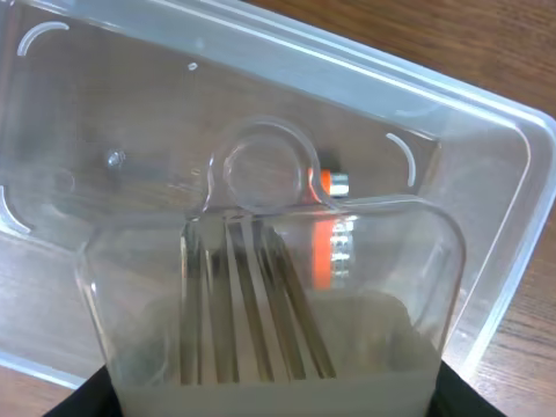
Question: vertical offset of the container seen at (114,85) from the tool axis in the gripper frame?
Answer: 4.2 cm up

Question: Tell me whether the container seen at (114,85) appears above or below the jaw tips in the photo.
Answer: above

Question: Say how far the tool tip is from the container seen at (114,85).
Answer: 21.8 cm

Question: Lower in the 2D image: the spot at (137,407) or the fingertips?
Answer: the spot at (137,407)

